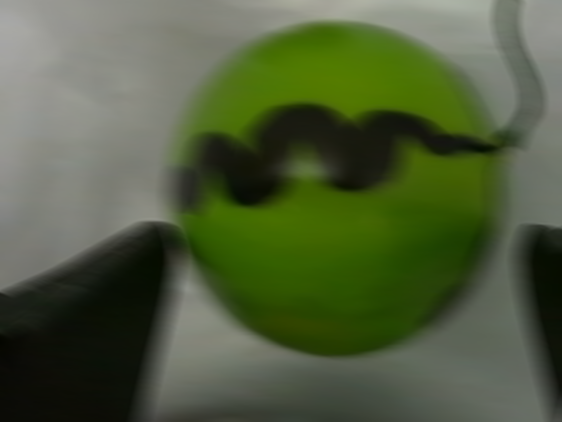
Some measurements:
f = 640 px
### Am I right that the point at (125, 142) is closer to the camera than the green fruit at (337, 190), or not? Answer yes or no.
no

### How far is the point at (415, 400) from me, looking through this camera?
0.197 m

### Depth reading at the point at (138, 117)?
0.223 m

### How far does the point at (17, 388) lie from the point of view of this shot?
0.088 m

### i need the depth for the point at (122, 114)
0.225 m

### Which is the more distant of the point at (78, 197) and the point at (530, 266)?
the point at (78, 197)

